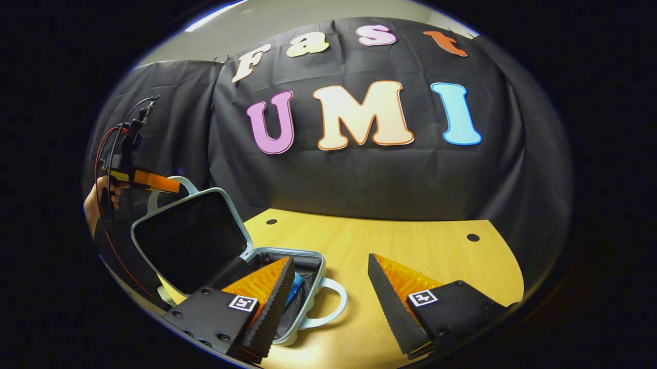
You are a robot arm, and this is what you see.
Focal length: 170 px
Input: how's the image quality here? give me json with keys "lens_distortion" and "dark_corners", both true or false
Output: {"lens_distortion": true, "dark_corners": true}
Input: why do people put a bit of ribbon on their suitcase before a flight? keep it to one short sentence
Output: it makes their bag easier to spot among similar ones at baggage claim.
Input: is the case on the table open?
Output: yes, its lid is up and you can see the dark inside.
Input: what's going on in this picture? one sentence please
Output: a fisheye view shows two gripper jaws over a wooden table with an open case on it, in front of a dark curtain with colorful letters spelling "fast umi".
Input: Is the camera closer to the wooden table located at [411, 241] than to the spot at [200, 129]? Reply YES or NO.
Output: YES.
Input: Report the point-to-point distance between the spot at [371, 300] and the spot at [285, 72]. [cm]
Output: 105.4
Input: How much distance separates the camera from the spot at [252, 157]? [cm]
Output: 80.2
